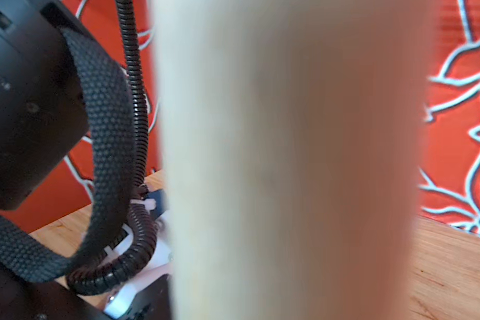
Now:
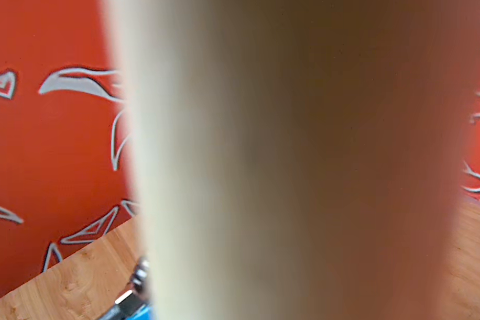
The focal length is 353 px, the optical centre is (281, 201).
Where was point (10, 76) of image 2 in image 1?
out of view
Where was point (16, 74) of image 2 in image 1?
out of view
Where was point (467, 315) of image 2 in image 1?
out of view
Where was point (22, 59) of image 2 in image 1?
out of view
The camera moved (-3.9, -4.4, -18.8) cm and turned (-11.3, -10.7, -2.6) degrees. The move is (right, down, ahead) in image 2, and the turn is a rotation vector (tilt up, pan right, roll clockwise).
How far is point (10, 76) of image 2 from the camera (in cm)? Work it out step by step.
In image 1: out of view, so can't triangulate
Estimated depth ~ 48.4 cm
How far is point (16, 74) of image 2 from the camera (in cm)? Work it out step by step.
In image 1: out of view, so can't triangulate
Estimated depth ~ 48.8 cm
